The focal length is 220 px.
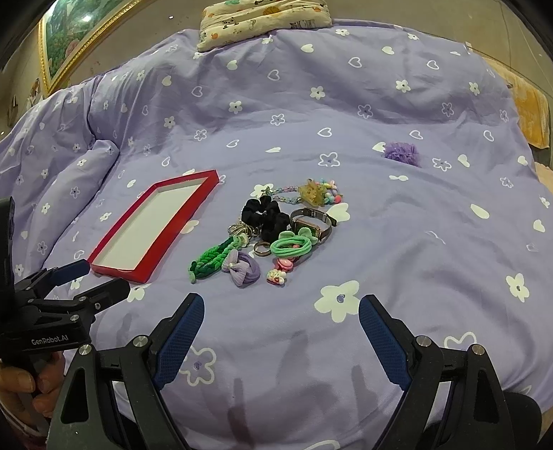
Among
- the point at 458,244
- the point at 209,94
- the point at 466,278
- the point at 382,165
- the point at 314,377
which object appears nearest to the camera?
the point at 314,377

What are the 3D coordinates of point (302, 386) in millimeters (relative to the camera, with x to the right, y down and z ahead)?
(20, 124, 136)

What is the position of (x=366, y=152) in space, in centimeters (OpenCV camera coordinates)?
(18.9, -15.4, 41.7)

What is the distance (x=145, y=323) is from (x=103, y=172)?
814mm

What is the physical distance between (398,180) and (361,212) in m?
0.108

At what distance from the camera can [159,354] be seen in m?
0.061

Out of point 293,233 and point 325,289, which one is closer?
point 325,289

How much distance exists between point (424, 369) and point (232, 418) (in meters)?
0.153

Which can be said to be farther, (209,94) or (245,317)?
(209,94)

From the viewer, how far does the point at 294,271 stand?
232 mm

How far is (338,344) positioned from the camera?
15.5cm

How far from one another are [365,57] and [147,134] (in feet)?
2.479

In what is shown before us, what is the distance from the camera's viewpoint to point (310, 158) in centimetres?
42.8

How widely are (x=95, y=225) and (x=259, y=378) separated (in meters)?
0.623

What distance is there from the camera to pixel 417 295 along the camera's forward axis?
0.560ft

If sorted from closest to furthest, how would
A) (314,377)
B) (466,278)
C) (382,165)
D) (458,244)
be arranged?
(314,377)
(466,278)
(458,244)
(382,165)

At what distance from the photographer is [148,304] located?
0.700 feet

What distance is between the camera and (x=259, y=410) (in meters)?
0.125

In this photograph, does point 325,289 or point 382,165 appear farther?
point 382,165

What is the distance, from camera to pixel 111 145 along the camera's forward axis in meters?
0.702

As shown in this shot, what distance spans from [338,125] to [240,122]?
283 millimetres

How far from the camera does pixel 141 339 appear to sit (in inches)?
2.60

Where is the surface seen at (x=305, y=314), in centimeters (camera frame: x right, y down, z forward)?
(2.5, 7.8, 18.0)
